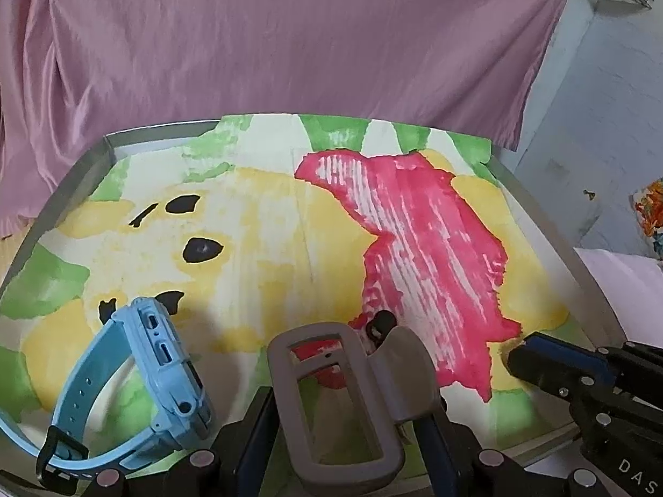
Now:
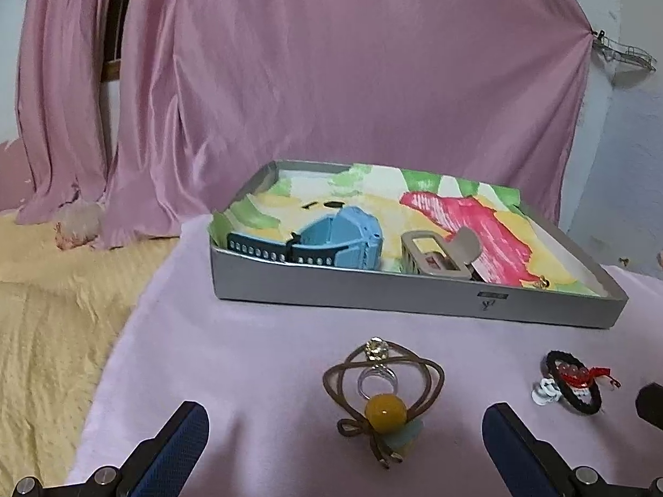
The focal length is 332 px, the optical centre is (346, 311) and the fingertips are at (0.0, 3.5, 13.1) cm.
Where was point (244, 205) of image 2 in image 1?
[32, 265]
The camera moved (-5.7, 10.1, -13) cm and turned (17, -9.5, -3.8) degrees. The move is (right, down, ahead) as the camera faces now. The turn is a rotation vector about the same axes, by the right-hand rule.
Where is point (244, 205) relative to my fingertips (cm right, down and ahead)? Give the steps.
Same point in image 1: (32, 265)
Lens distortion: large, but it mostly cancels out here
Without the rotation = (32, 265) rotated by (-17, 9.5, 3.8) degrees = (124, 347)
Parallax in y = 347 - 205 = 142 px
Pixels from centre = 347 - 311 = 36 px
Depth = (focal length * move down - pixels from centre * move ahead) / parallax = (332 * 10.1 - 36 * (-13)) / 142 = (3353.2 - (-468)) / 142 = 3821.2 / 142 = 26.9 cm
Right of the camera ≈ -8.8 cm
Down from the camera ≈ -9.3 cm
Offset = (right, down, depth) - fingertips = (-8.8, -9.3, 26.9) - (0.0, 3.5, 13.1) = (-8.8, -12.8, 13.8) cm
Would the fingertips close on that exact spot? no
